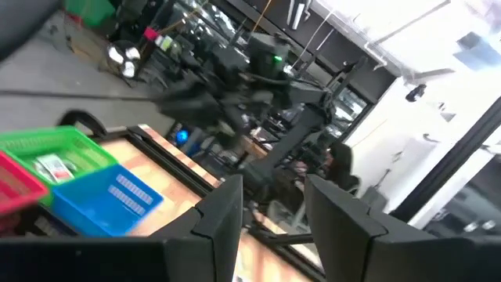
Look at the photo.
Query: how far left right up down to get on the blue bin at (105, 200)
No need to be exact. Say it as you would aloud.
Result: left by twenty-seven centimetres, down by nineteen centimetres
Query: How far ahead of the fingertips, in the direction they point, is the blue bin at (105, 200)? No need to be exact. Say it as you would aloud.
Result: twenty-nine centimetres
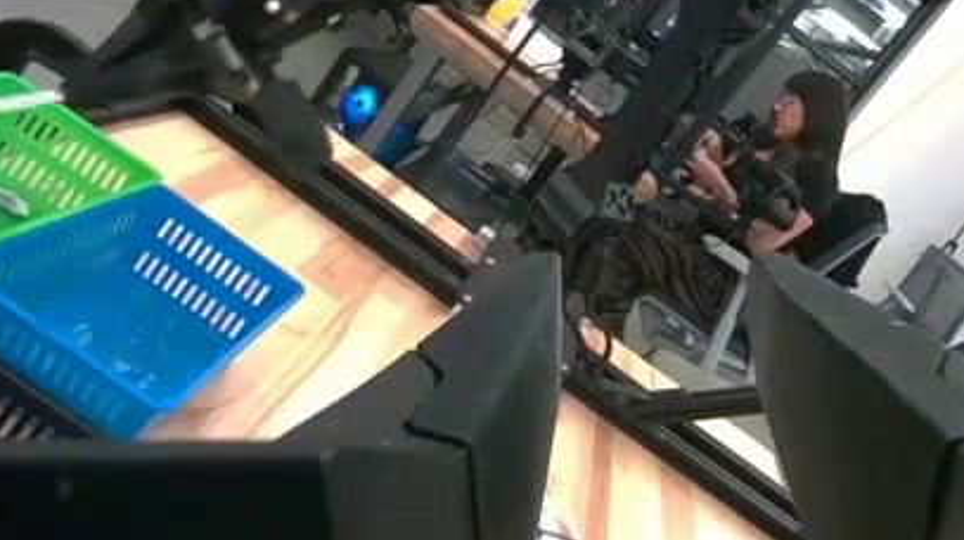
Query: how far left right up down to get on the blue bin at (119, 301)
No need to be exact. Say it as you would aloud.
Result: left by twenty-eight centimetres, down by seventeen centimetres
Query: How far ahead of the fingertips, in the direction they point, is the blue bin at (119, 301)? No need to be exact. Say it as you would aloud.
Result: twenty-nine centimetres
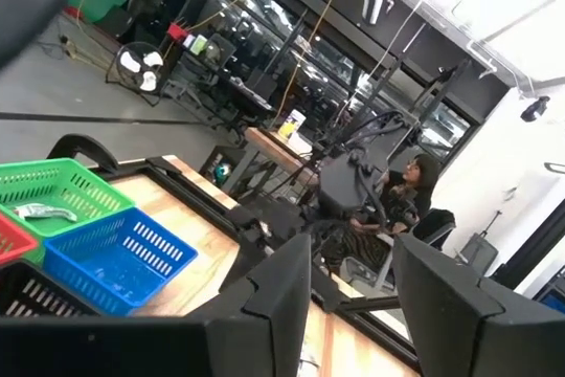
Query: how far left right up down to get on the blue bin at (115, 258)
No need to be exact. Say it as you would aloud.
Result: left by twenty-nine centimetres, down by eighteen centimetres
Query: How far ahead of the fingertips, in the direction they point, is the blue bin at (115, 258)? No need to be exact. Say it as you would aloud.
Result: twenty-nine centimetres
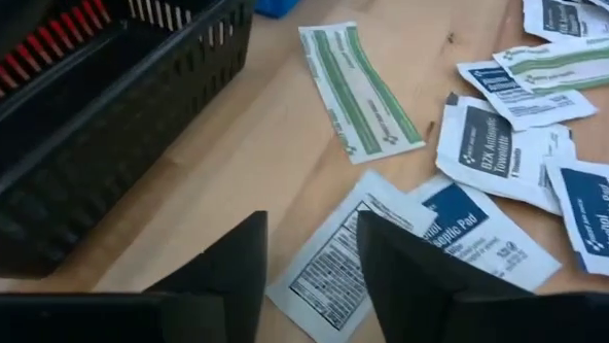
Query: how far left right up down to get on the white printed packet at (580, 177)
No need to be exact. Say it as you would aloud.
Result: right by eleven centimetres, up by one centimetre
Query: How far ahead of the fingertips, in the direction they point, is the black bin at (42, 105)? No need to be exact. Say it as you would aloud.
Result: six centimetres
